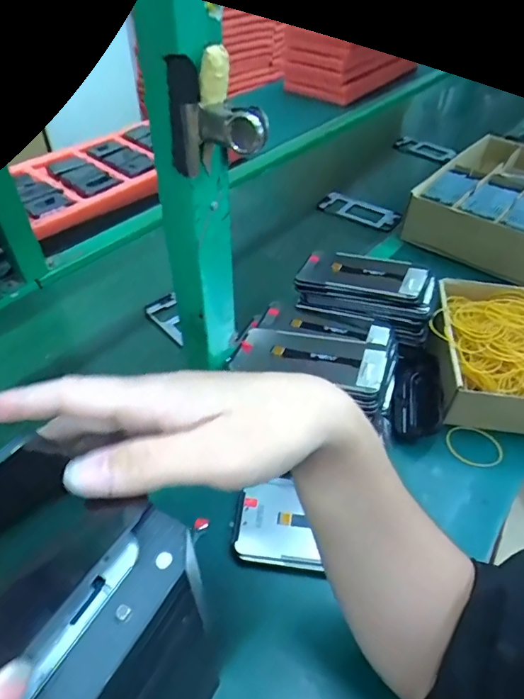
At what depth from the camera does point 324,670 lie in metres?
0.37

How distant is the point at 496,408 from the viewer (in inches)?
19.63

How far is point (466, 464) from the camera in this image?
0.50 meters

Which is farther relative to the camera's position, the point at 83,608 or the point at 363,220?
the point at 363,220

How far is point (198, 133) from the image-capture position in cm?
30.9

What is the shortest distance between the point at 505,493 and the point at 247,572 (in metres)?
0.29

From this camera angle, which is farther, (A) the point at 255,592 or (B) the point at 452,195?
(B) the point at 452,195

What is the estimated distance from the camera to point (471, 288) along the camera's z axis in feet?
1.95

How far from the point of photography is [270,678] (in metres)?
0.37

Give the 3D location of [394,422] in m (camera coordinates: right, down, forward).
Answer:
(0.153, 0.085, 0.530)

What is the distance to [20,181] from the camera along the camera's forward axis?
2.740ft

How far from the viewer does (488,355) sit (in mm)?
518

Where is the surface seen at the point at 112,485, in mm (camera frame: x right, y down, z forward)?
(-62, 57, 191)

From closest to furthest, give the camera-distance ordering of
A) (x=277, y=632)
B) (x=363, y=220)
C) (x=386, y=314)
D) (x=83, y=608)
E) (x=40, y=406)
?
(x=83, y=608)
(x=40, y=406)
(x=277, y=632)
(x=386, y=314)
(x=363, y=220)

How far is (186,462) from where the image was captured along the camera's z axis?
19.3 centimetres

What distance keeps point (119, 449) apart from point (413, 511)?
0.19 metres

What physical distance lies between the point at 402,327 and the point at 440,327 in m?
0.05

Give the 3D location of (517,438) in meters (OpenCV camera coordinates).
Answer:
(0.294, 0.103, 0.530)

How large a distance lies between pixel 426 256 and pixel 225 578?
0.63m

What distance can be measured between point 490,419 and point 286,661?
1.067 feet

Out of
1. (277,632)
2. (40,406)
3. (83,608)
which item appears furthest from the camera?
(277,632)

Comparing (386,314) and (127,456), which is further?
(386,314)

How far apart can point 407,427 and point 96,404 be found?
404 mm
